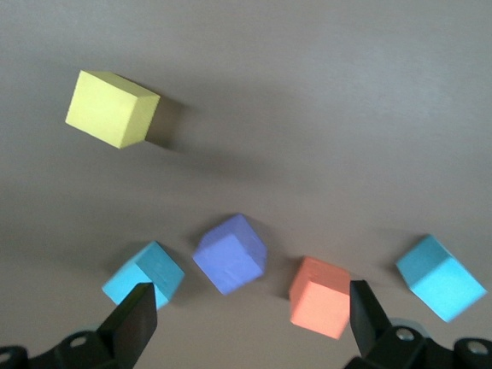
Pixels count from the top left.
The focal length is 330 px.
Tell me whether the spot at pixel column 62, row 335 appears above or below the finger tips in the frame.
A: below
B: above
A: below
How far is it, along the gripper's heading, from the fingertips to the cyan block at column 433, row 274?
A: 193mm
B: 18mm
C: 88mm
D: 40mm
A: 193mm
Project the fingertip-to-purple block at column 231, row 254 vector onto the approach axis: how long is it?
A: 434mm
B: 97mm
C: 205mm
C: 205mm
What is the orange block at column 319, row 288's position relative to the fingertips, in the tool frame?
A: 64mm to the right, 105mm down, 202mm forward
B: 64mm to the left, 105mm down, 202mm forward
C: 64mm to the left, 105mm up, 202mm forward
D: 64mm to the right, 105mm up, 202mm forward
A: 64mm to the right, 105mm down, 202mm forward
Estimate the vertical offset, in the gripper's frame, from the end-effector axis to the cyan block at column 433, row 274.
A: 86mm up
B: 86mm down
B: 86mm down
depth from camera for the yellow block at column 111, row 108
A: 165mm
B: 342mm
B: 342mm
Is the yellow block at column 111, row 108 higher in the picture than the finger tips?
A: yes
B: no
A: yes
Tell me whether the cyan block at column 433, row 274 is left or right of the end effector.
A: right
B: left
A: right
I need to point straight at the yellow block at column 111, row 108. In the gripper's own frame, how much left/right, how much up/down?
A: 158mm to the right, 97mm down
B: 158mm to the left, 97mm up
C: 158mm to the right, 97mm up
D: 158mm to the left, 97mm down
B: 158mm to the left, 97mm up
